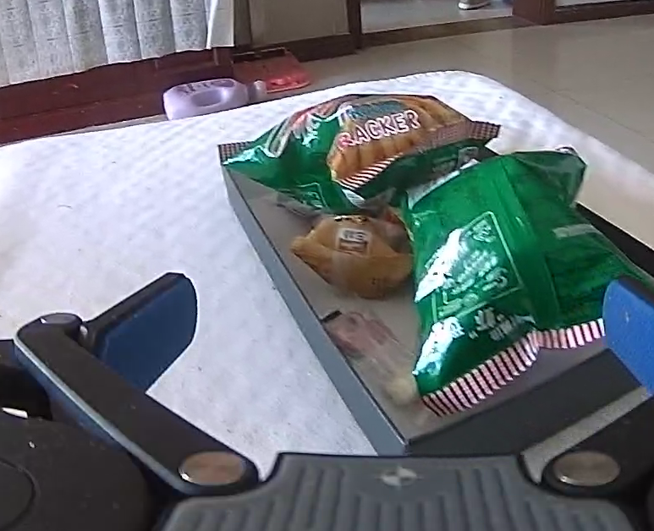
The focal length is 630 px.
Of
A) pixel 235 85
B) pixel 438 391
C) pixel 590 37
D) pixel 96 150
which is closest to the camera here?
pixel 438 391

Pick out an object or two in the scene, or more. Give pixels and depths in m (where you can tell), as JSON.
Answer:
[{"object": "small brown packet", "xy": [353, 254], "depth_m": 0.347}, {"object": "green snack bag", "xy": [488, 271], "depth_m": 0.253}, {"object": "grey tray", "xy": [310, 305]}, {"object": "white cloth", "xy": [6, 229], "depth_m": 0.479}, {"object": "prawn cracker bag", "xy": [378, 145], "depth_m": 0.319}]

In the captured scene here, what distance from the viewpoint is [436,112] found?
0.344 meters

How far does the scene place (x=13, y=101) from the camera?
1855 mm

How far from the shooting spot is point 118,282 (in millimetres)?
410

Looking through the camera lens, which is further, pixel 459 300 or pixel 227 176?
pixel 227 176

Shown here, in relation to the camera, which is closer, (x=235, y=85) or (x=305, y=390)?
(x=305, y=390)

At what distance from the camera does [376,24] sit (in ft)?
9.235

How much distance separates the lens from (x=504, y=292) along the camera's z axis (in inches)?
9.85

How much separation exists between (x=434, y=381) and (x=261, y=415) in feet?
0.304

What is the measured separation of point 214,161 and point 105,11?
150.5 centimetres

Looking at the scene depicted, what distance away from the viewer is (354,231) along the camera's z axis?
354mm

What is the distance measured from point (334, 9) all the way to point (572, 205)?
2.277 metres

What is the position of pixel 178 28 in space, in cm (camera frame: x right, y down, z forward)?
(-48.5, -72.6, 185.2)

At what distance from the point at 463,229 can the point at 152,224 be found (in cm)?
27.7

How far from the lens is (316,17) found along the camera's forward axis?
2.331m

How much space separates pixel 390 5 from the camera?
314.3 cm

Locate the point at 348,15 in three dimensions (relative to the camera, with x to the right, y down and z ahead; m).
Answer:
(0.077, -0.987, 2.365)
